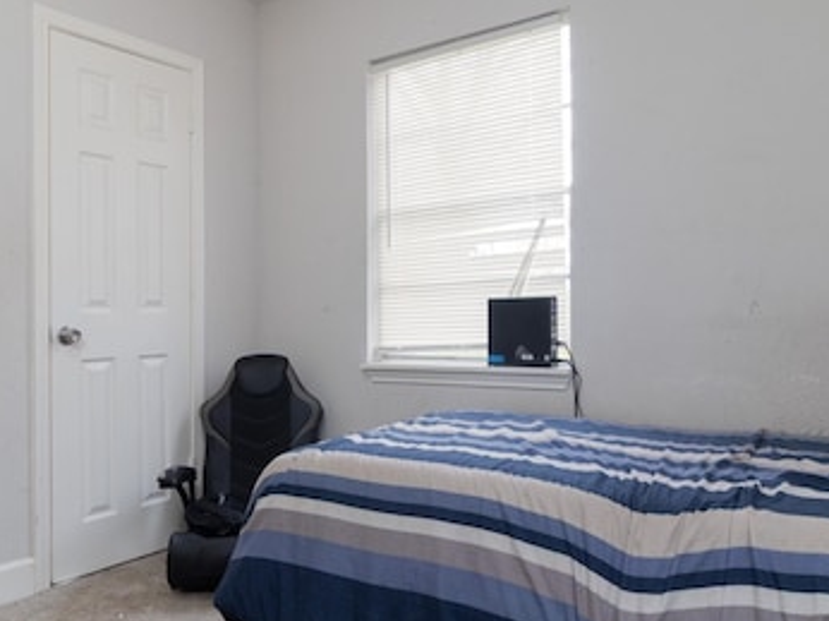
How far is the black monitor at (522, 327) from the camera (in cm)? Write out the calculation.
Opposite edges: (487, 331), (558, 331)
Actual span ≈ 27.6 cm
Span in the image = 558 − 487 = 71 px
Focal length ≈ 660 px
Distance = focal length × actual span / span in the image = 660 × 27.6 / 71 = 256.6 cm
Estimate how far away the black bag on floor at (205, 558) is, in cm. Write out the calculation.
Opposite edges: (165, 557), (230, 557)
Actual span ≈ 24.1 cm
Span in the image = 230 − 165 = 65 px
Distance = focal length × actual span / span in the image = 660 × 24.1 / 65 = 244.7 cm
